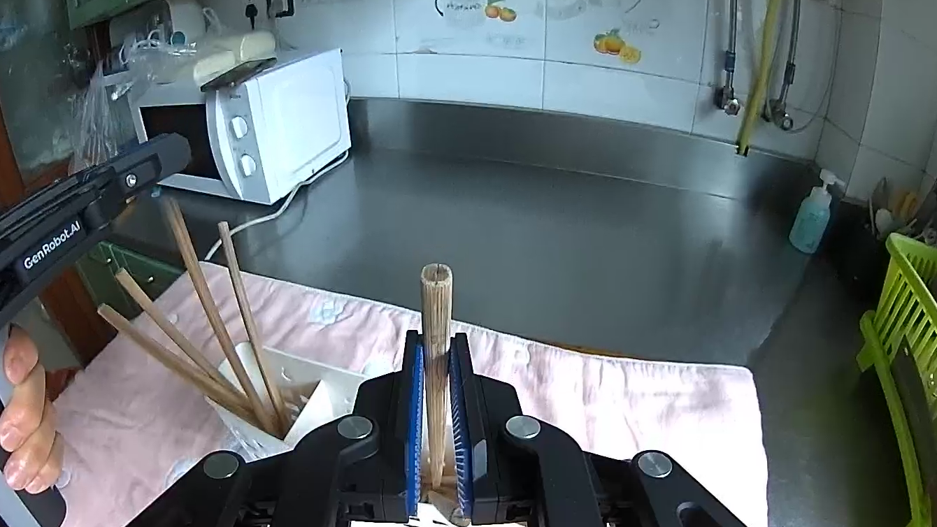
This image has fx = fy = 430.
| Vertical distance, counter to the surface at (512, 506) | 29.5 centimetres |
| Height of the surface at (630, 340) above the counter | 0.0 centimetres |
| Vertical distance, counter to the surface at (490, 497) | 29.7 centimetres |
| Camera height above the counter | 37.2 centimetres |
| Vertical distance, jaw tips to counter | 27.1 centimetres |
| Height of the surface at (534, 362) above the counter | 1.6 centimetres |
